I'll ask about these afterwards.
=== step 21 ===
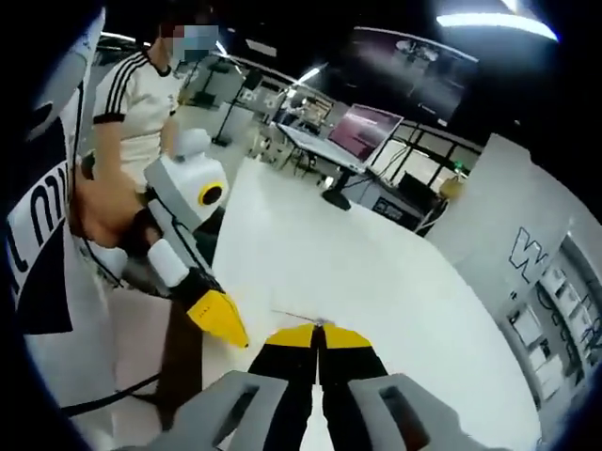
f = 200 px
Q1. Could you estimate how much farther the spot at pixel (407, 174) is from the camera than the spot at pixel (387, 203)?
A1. 1266 mm.

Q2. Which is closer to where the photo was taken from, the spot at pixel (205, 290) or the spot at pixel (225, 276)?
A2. The spot at pixel (205, 290).

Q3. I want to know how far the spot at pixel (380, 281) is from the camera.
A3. 380 mm.

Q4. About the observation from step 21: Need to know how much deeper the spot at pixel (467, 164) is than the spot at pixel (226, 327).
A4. 2484 mm.

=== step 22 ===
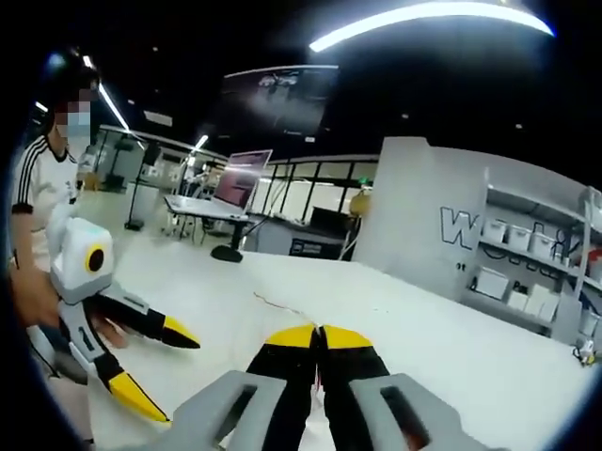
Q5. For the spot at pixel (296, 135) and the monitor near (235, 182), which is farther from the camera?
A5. The monitor near (235, 182).

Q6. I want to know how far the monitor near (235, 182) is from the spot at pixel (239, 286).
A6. 449 mm.

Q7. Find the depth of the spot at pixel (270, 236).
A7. 2563 mm.

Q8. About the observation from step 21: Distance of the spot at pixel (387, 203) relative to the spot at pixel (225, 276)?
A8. 2352 mm.

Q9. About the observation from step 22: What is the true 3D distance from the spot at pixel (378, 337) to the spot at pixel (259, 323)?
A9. 236 mm.

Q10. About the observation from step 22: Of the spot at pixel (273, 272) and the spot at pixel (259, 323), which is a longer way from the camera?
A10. The spot at pixel (273, 272).

